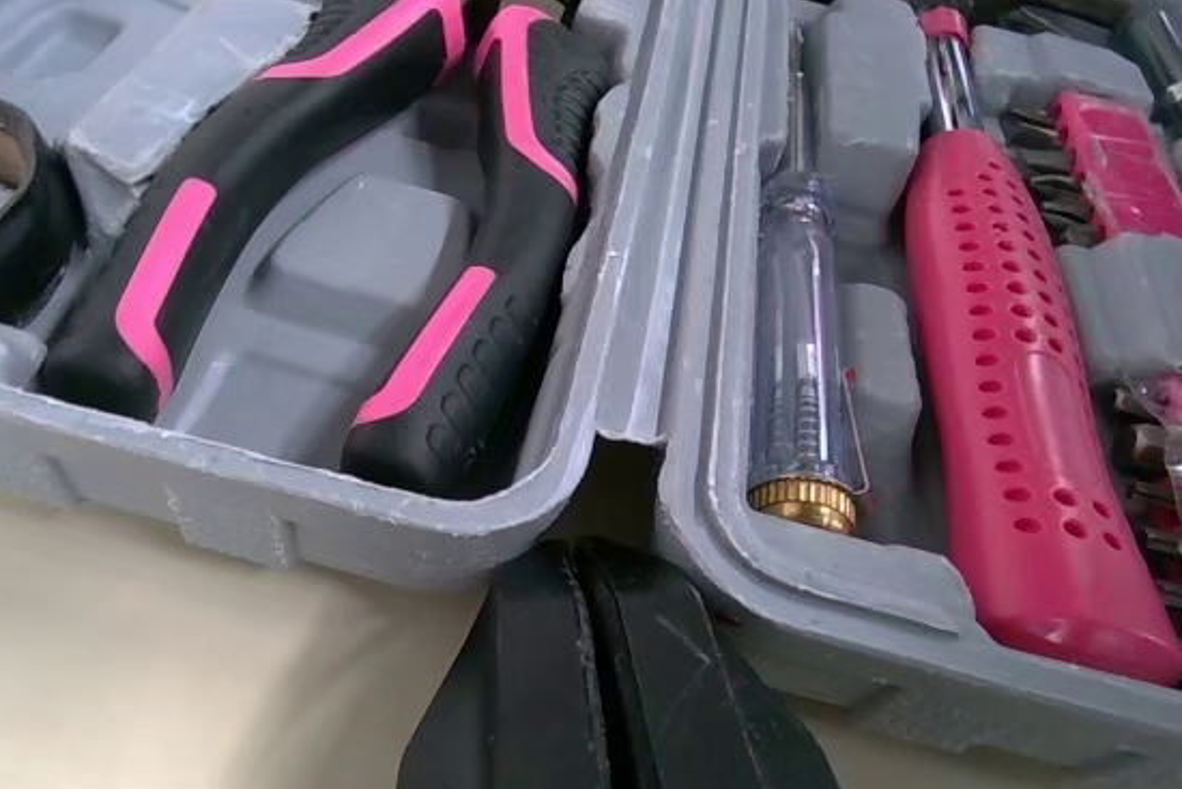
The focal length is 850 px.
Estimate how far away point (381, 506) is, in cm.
7.7
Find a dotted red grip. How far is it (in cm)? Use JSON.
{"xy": [1045, 555], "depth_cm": 8.9}
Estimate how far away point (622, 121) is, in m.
0.119
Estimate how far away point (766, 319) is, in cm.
10.9
